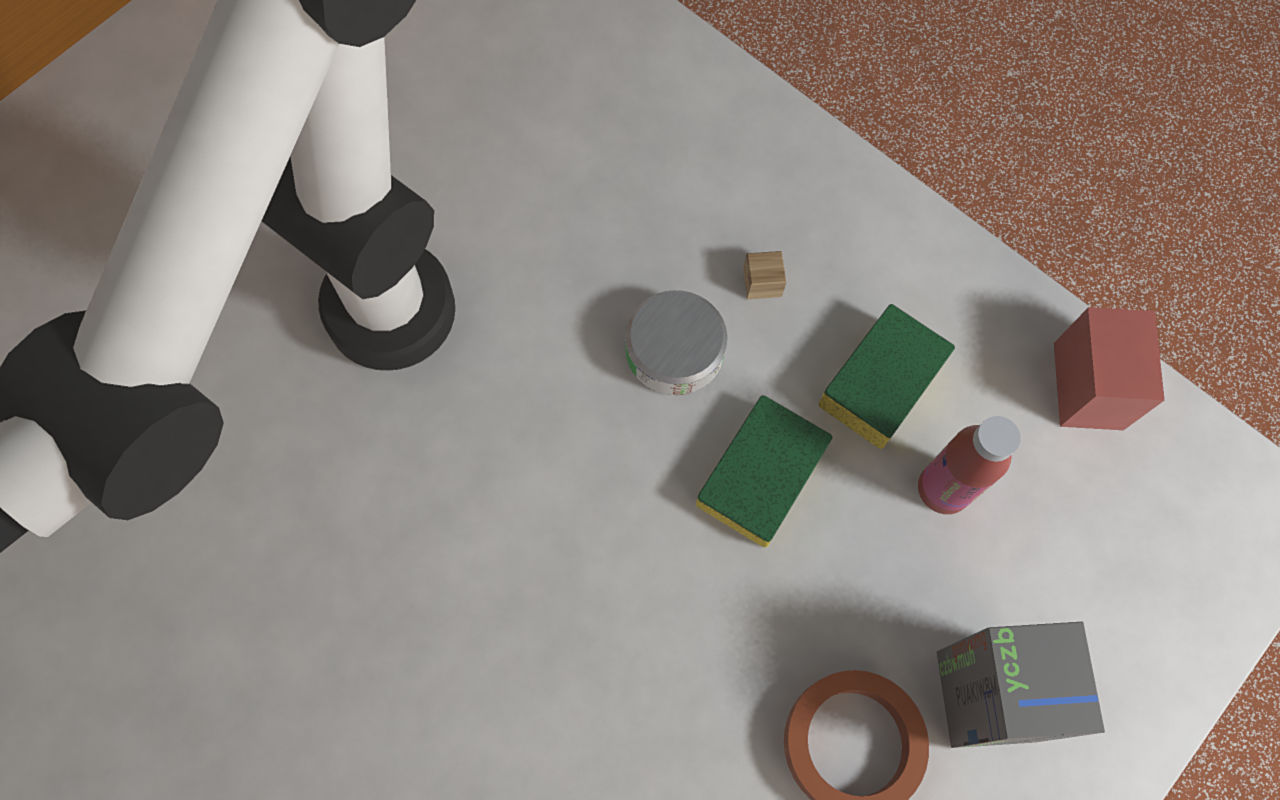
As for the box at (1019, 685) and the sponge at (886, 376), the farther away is the sponge.
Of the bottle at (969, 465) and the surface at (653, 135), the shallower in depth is the bottle at (969, 465).
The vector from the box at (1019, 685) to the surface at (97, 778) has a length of 67.1 centimeters.
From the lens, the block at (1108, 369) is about 88.7 centimeters away.
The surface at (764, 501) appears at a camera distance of 89.5 centimeters.
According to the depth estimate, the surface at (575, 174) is 102.3 centimeters from the camera.
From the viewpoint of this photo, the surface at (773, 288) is 96.6 centimeters away.
